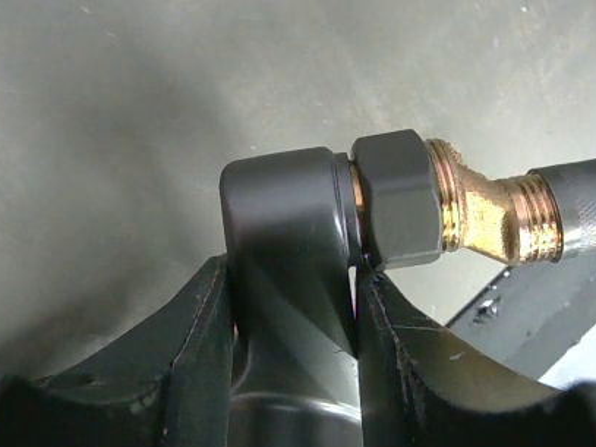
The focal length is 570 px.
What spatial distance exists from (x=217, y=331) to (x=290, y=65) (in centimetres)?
10.3

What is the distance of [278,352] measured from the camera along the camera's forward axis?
0.127 meters

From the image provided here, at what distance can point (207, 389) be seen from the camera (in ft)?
0.348

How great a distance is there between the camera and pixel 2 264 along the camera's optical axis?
6.77 inches

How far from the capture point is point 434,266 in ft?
0.920

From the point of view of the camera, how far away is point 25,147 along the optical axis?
0.520ft

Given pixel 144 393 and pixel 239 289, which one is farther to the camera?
pixel 239 289

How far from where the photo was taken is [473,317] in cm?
31.9

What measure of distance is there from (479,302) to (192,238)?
180 millimetres

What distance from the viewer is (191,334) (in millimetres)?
97

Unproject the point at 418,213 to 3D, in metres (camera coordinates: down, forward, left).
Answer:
(-0.002, 0.114, -0.024)

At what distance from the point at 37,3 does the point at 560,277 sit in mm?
308

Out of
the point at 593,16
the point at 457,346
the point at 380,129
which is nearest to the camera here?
the point at 457,346

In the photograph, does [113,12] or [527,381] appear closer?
[527,381]

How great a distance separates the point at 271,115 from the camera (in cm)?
19.2

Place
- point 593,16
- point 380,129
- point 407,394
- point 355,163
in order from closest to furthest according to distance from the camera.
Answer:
point 407,394 → point 355,163 → point 380,129 → point 593,16

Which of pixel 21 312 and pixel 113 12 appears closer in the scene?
pixel 113 12

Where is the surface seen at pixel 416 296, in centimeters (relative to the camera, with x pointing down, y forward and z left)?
(3.6, 28.6, -5.9)

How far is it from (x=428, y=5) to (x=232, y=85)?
7.9 cm

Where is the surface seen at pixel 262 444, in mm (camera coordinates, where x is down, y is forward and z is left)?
(47, 123, 7)

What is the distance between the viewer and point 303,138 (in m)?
0.204

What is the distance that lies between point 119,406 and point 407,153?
0.076 m

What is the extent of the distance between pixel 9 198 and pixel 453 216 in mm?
124
